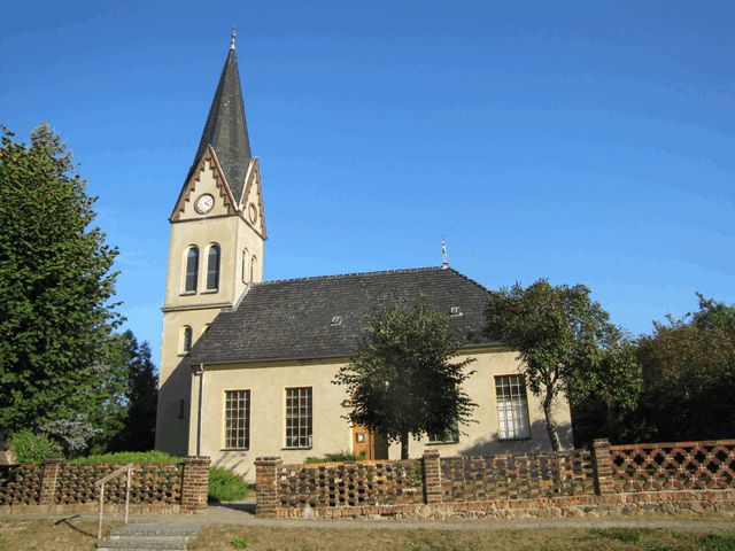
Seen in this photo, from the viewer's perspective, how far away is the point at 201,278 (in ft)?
102

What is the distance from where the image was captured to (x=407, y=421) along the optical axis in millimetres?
16516

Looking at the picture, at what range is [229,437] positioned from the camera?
24.5 meters

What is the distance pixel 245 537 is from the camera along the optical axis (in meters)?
11.5

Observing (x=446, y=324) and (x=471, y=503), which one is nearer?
(x=471, y=503)

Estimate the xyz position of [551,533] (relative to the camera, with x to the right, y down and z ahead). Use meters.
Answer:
(3.51, 4.91, 11.16)

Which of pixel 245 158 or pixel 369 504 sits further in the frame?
pixel 245 158

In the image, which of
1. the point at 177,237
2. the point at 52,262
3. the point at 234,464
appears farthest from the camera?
the point at 177,237

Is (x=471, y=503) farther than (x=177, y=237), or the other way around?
(x=177, y=237)

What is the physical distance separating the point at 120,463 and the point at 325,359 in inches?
372

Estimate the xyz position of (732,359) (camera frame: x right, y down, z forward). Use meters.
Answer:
(12.59, 2.91, 20.23)

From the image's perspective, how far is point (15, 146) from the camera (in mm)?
17312

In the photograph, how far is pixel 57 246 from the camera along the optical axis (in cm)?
1544

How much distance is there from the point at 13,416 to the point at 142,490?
370 centimetres

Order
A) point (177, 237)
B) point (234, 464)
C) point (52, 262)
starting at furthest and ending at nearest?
point (177, 237) > point (234, 464) > point (52, 262)

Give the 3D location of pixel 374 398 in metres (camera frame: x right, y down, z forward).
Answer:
(0.21, 3.54, 16.83)

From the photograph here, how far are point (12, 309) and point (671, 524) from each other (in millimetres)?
15595

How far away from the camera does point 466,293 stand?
26.0 metres

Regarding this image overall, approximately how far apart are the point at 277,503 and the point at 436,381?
5.68m

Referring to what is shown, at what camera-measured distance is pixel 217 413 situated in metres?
24.8

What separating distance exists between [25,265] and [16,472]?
5522 mm

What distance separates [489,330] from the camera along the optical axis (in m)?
19.1

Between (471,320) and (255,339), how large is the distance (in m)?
9.57
